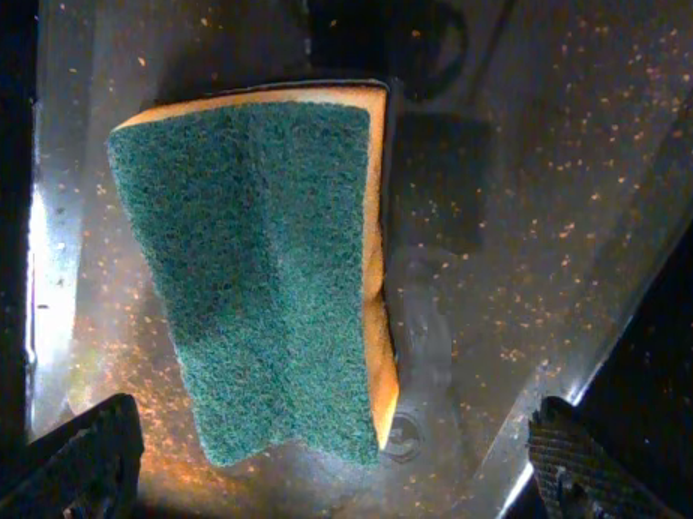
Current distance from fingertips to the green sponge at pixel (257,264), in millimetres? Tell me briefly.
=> My estimate: 37 millimetres.
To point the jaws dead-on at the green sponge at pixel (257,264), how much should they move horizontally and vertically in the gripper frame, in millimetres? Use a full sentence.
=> Move the gripper 16 millimetres to the left and 22 millimetres up.
